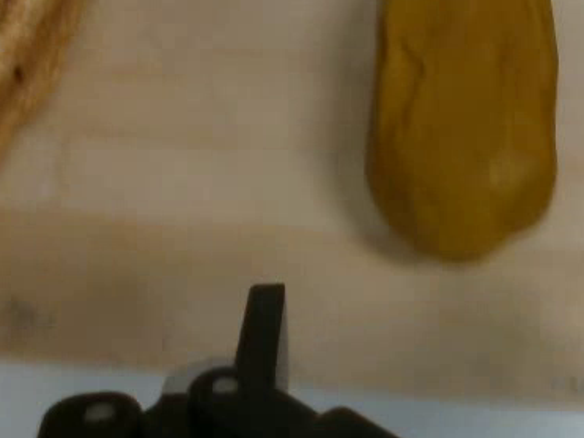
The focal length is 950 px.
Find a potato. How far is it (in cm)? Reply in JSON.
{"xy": [466, 85], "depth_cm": 23.6}
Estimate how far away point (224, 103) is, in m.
0.290
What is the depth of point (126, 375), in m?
0.273
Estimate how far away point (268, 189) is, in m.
0.283
